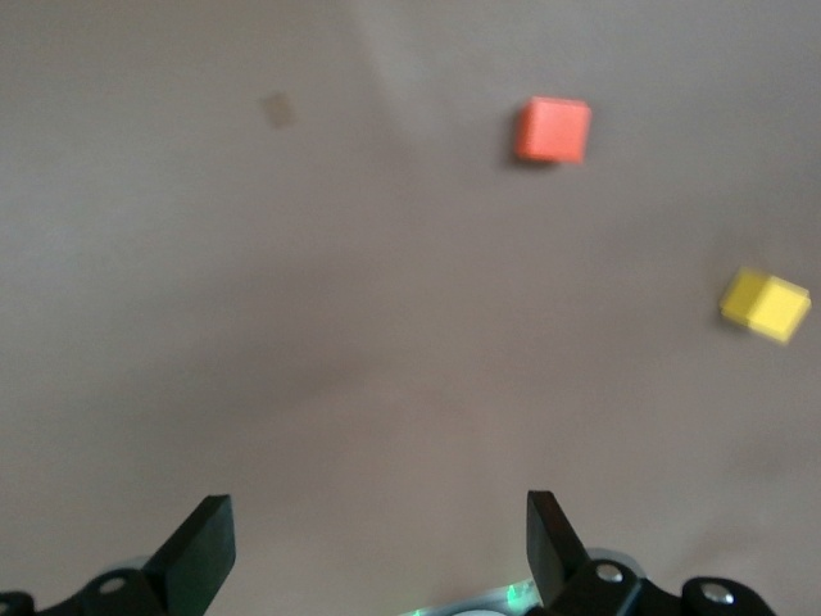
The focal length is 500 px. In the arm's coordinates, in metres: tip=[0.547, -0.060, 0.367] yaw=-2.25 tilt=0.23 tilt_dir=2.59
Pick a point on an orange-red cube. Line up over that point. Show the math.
Orange-red cube: at (554, 125)
Where the gripper would land: (392, 261)
Offset right in the image: about 0.149 m
Offset up in the image: about 0.131 m
Image right, in the arm's axes = (cos(yaw), sin(yaw)) = (cos(-2.25), sin(-2.25)) = (-0.628, -0.778)
Image up, in the arm's axes = (-sin(yaw), cos(yaw)) = (0.778, -0.628)
Move = offset right * image right + offset up * image up = 0.149 * (-0.628, -0.778) + 0.131 * (0.778, -0.628) = (0.008, -0.198) m
New position = tip + move = (0.547, -0.060) + (0.008, -0.198) = (0.555, -0.258) m
Distance to move = sqrt(0.008^2 + (-0.198)^2) = 0.198 m
Lined up to begin with (within 0.02 m)? 0.198 >= 0.02, so no
